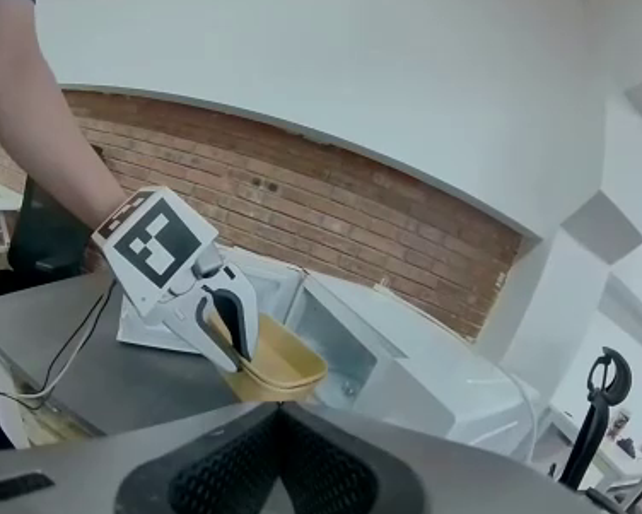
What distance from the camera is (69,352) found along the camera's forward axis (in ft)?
1.048

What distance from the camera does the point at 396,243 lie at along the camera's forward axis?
1017 millimetres

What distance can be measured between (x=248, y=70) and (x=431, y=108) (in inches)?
26.29

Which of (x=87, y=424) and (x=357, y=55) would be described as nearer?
(x=87, y=424)

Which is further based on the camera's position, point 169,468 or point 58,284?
point 58,284

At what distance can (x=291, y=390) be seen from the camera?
0.857 ft

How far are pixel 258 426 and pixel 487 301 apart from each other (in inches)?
48.31

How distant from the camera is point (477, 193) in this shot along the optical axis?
2.829 ft

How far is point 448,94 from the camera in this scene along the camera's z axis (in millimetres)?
827

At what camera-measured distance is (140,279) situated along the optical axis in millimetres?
163

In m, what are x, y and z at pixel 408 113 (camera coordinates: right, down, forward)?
(0.313, -0.499, 0.837)

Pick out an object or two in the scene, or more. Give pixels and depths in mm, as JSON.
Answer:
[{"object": "container", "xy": [279, 362], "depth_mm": 339}, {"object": "microwave", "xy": [414, 362], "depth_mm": 272}]

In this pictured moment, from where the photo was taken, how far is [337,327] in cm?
59.7

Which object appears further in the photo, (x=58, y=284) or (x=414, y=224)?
(x=414, y=224)

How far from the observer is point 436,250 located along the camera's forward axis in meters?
1.017

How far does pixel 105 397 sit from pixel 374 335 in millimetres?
426

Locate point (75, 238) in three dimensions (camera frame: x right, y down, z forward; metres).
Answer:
(-1.096, -0.106, 0.867)

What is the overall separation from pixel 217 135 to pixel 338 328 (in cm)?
90.2
